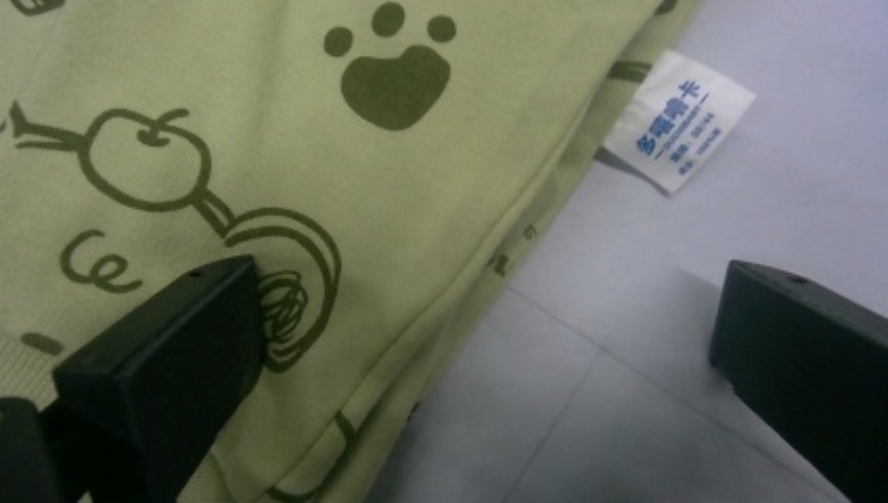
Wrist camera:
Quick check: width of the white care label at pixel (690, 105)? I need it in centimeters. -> 2.1 centimeters
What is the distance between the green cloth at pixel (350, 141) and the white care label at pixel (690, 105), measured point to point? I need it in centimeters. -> 7.4 centimeters
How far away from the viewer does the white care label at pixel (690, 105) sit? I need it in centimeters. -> 10.0 centimeters
